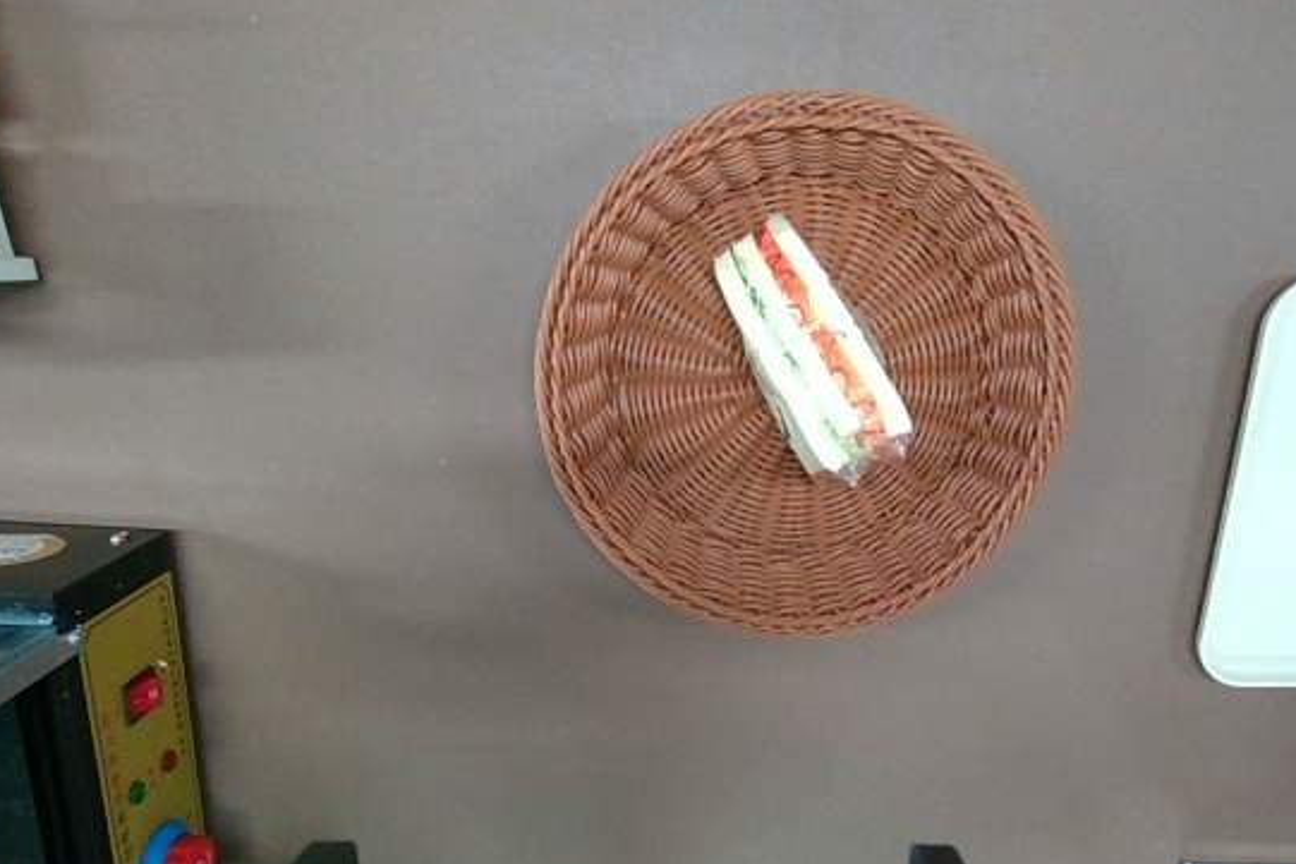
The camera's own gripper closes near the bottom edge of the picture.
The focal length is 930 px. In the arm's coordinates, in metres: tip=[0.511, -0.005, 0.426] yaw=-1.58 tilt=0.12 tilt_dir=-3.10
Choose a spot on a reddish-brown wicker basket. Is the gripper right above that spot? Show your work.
Reddish-brown wicker basket: at (681, 477)
Going straight down, the gripper lands at: (680, 452)
Offset right in the picture ≈ 0.000 m
Offset up in the picture ≈ -0.016 m
Picture right, in the arm's axes = (cos(yaw), sin(yaw)) = (cos(-1.58), sin(-1.58)) = (-0.009, -1.000)
Picture up, in the arm's axes = (-sin(yaw), cos(yaw)) = (1.000, -0.009)
Move = offset right × picture right + offset up × picture up = 0.000 × (-0.009, -1.000) + (-0.016) × (1.000, -0.009) = (-0.016, 0.000) m
Target = tip + move = (0.511, -0.005) + (-0.016, 0.000) = (0.495, -0.005) m
Distance to move = √((-0.016)² + 0.000²) = 0.016 m
Lined up (within 0.02 m)? 0.016 < 0.02, so yes
